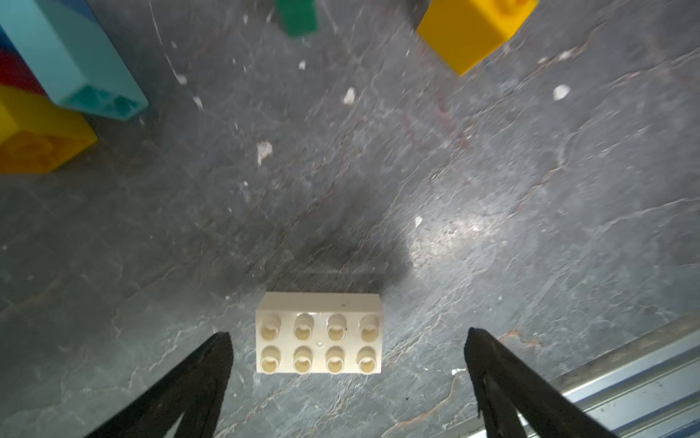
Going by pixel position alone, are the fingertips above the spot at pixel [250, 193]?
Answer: No.
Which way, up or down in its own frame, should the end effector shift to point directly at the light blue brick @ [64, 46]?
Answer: To aim directly at the light blue brick @ [64, 46], the end effector must shift, in its own frame, up.
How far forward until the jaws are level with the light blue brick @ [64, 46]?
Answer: The light blue brick @ [64, 46] is 4 cm ahead.
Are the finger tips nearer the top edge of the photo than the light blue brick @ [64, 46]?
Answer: No.
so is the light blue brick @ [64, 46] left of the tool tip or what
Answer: Yes.
